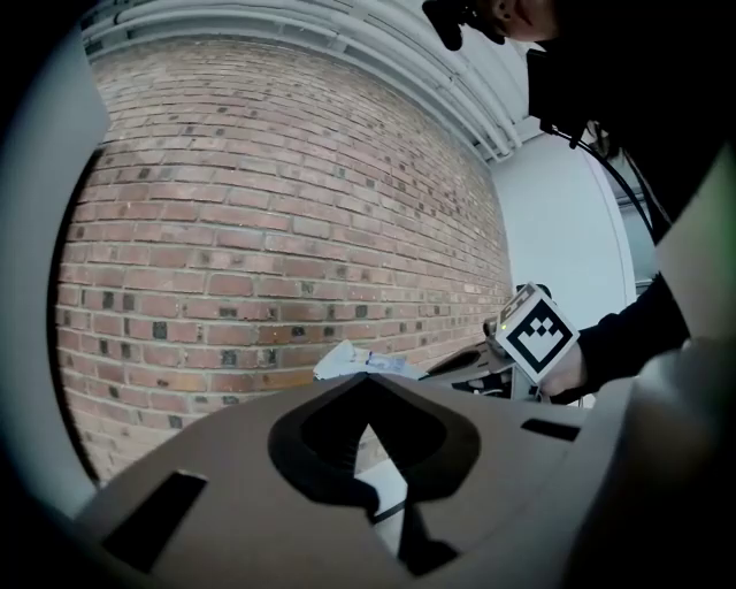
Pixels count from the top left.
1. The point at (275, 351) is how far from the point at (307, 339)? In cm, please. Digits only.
8.7
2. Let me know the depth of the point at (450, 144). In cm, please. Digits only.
103.9
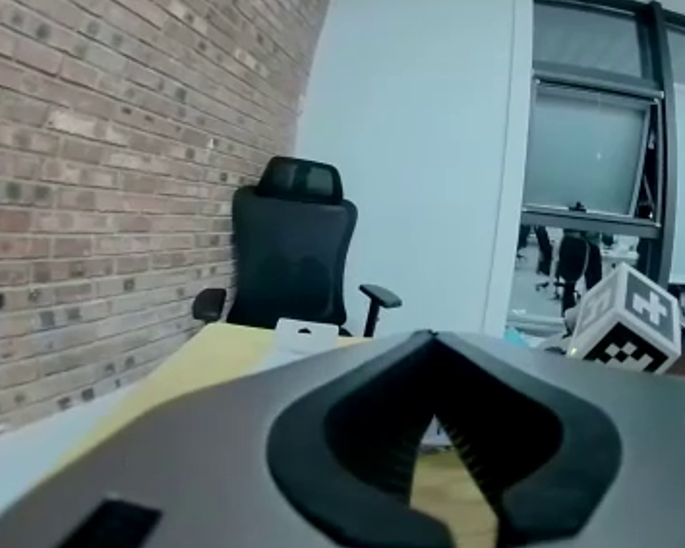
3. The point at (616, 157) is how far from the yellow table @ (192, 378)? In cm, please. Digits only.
208.1
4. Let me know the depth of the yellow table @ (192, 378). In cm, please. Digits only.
42.9
